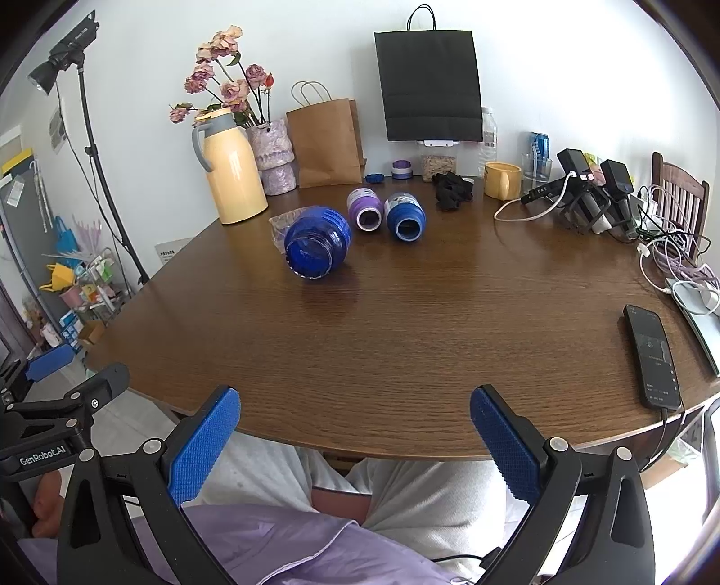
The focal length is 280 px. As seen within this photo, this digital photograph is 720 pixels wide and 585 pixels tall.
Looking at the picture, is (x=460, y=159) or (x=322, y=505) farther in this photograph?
(x=460, y=159)

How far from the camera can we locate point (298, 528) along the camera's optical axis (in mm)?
196

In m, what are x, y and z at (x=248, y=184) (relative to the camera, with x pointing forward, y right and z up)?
(0.611, -0.270, 0.301)

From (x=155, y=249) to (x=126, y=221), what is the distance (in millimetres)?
285

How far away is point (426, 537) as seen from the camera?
0.202 metres

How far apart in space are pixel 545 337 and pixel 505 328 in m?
0.049

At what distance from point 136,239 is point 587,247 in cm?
187.5

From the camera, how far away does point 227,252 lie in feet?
1.681

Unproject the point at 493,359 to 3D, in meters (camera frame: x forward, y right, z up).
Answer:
(0.238, 0.132, -0.052)

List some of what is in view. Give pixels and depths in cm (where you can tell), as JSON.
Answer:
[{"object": "tabletop", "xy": [405, 324], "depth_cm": 29.2}, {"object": "yellow thermos jug", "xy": [232, 173], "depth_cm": 57.1}, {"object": "black paper bag", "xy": [430, 86], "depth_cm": 50.1}, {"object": "yellow mug", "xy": [502, 180], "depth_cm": 49.8}, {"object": "phone", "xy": [653, 360]}, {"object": "brown paper bag", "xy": [326, 144], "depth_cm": 69.3}]

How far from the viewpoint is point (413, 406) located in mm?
217

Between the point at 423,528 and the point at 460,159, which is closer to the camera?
the point at 423,528

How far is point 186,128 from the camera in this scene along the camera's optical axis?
752 millimetres

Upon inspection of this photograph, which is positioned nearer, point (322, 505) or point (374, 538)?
point (374, 538)

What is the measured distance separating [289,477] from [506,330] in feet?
1.147

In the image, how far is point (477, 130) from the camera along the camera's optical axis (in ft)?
1.788

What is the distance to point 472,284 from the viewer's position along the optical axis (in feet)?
1.070

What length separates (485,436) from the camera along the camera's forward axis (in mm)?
89
